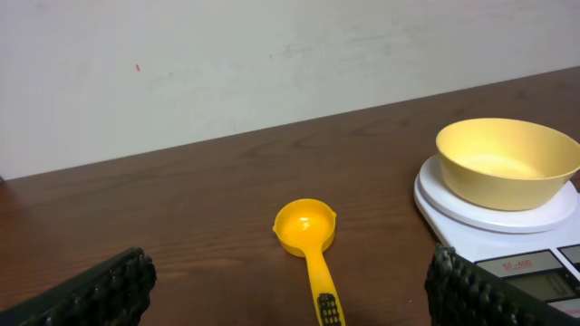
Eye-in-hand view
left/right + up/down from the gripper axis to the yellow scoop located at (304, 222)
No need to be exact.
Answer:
1 centimeter right, 14 centimeters down
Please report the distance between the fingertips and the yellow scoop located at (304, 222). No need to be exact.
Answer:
24 centimeters
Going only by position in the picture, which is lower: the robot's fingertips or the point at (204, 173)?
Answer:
the robot's fingertips
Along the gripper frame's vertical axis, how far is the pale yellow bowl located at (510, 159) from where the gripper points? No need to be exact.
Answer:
6 centimeters down
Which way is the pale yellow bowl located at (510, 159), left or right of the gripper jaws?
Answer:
right
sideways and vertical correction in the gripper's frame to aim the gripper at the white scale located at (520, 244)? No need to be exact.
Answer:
20 centimeters right, 10 centimeters down
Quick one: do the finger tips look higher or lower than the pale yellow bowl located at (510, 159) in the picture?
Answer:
lower
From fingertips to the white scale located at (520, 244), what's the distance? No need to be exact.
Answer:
26 centimeters
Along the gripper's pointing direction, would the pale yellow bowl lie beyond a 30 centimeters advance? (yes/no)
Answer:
no
